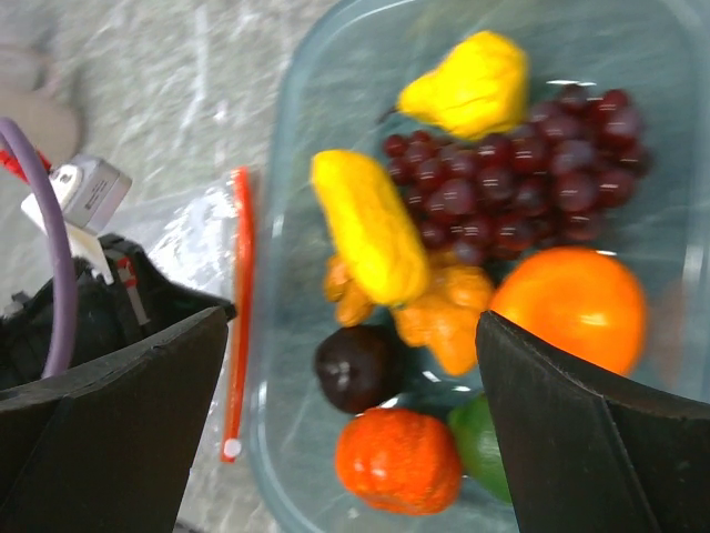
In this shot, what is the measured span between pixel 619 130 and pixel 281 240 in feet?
0.887

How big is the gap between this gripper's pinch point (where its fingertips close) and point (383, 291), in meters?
0.112

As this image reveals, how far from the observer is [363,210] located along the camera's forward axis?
27.1cm

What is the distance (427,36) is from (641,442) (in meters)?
0.337

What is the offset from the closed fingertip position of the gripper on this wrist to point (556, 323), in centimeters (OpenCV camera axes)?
(10.7, 1.3, 8.0)

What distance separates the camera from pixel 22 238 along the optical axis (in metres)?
0.610

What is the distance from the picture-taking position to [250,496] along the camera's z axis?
1.315ft

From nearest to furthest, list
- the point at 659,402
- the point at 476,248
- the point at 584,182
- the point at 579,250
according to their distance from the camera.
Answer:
the point at 659,402 → the point at 584,182 → the point at 579,250 → the point at 476,248

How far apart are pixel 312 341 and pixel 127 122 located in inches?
13.89

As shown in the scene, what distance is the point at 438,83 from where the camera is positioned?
27.2cm

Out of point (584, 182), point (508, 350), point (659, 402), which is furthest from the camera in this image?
point (584, 182)

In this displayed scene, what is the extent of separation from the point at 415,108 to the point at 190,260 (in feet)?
0.917

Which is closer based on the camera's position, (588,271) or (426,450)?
(588,271)

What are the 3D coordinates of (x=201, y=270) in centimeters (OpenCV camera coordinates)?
(-16.3, 0.6, 43.9)

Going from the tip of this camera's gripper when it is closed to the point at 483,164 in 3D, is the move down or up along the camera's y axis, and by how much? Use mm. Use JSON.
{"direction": "up", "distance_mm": 73}

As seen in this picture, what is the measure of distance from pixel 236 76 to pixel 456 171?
0.279m

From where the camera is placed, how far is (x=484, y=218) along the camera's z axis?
245 millimetres

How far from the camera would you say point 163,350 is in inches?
4.12

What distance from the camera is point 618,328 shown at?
219mm

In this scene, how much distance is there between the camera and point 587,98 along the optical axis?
0.805ft

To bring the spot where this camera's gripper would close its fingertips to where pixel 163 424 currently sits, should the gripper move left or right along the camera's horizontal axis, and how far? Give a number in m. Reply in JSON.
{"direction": "left", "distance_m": 0.043}

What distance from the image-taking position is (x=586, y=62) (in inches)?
11.00

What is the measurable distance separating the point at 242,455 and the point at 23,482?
1.242ft

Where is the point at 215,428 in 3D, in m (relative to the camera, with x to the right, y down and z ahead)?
(-0.144, 0.160, 0.424)

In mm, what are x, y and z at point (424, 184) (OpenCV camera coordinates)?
(38, -49, 272)

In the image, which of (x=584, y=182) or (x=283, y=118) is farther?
(x=283, y=118)

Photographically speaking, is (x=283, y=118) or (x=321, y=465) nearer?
(x=321, y=465)
